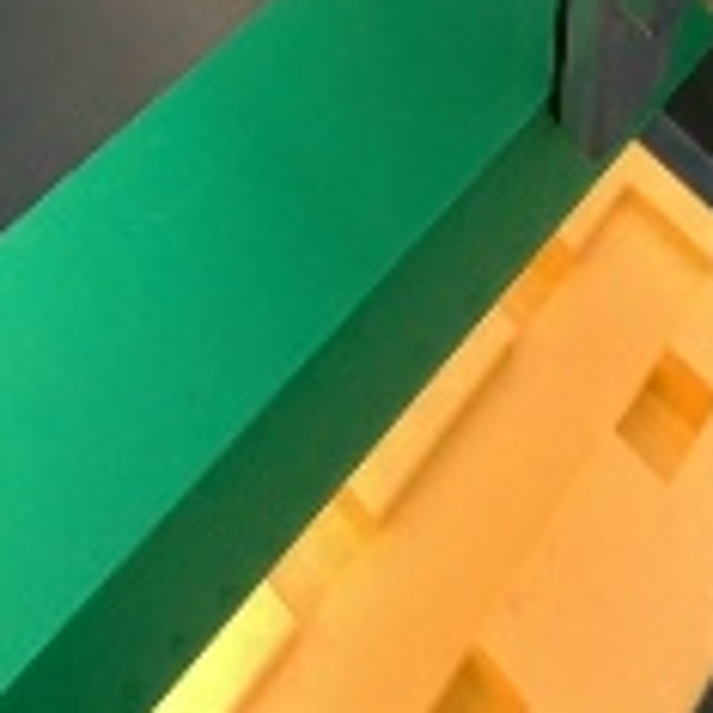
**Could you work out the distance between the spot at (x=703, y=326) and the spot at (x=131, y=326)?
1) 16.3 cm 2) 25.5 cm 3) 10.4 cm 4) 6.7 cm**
2)

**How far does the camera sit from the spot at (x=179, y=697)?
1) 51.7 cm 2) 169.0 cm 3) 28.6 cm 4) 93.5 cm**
3)

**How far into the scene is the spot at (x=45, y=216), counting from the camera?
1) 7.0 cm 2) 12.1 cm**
2)

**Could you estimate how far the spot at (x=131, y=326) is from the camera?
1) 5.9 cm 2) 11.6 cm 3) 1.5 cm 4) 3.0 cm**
2)

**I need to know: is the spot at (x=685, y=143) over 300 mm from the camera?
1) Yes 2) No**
1)

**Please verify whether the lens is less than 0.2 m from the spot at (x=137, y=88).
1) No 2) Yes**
1)

